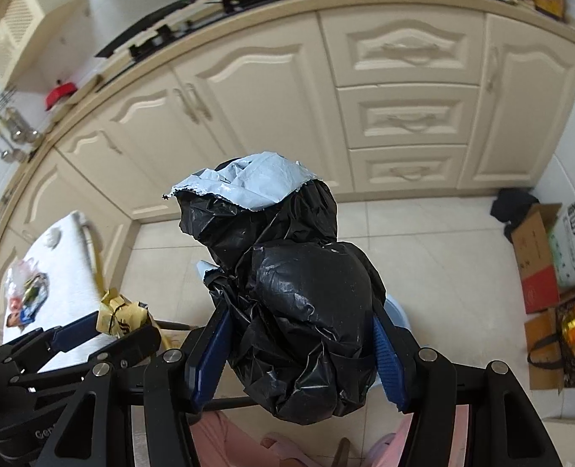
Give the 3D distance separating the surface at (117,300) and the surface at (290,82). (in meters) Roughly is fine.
approx. 0.61 m
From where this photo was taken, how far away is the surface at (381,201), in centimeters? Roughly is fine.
approx. 98 cm
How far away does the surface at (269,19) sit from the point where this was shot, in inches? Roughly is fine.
approx. 17 in
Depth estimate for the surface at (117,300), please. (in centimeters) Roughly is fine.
approx. 17 cm
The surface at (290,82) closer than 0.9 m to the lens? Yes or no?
yes
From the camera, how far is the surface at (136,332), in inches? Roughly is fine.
approx. 5 in
